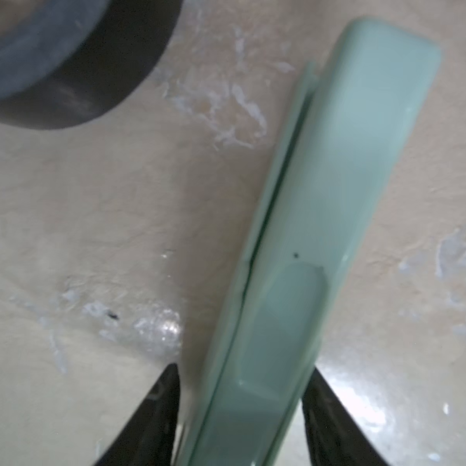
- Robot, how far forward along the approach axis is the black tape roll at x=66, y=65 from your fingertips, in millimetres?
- 9 mm
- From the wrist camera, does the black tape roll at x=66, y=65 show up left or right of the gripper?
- left
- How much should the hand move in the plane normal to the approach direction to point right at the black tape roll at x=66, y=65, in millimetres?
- left by 43 mm, up by 92 mm
